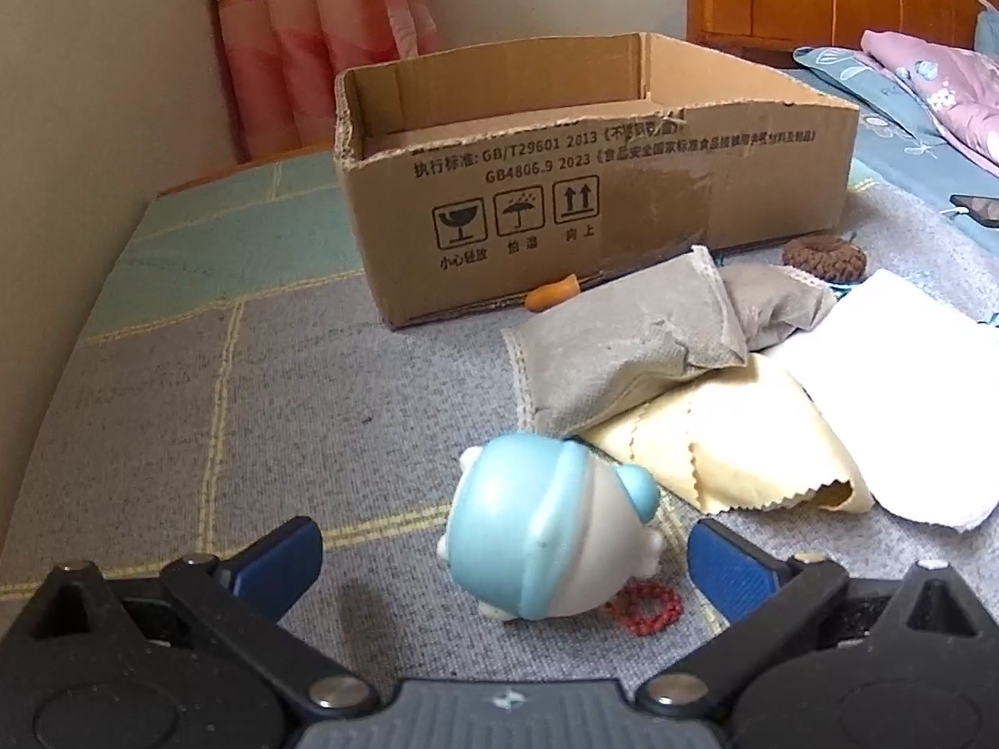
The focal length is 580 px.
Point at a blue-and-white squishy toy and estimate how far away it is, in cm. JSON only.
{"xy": [553, 533], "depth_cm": 12.2}
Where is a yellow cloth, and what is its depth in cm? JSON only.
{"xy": [738, 448], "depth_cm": 15.6}
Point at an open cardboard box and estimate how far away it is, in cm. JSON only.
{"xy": [592, 178], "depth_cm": 21.7}
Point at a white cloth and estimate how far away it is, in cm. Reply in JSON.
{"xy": [907, 402], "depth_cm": 16.9}
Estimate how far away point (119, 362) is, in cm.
24.4
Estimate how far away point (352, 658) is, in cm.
13.9
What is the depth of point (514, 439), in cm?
13.6
